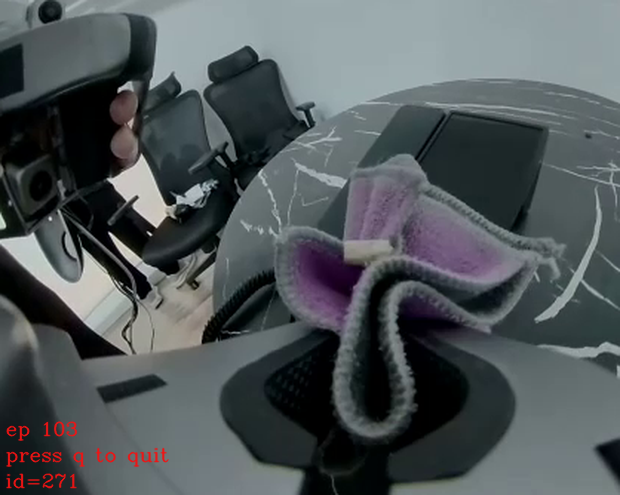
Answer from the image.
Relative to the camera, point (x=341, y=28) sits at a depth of 67 cm.
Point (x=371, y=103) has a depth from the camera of 51 cm.
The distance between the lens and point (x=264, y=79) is 123 cm.
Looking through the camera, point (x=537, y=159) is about 8 cm away.
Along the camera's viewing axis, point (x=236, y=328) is 21 cm out.
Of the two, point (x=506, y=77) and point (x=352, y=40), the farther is point (x=352, y=40).
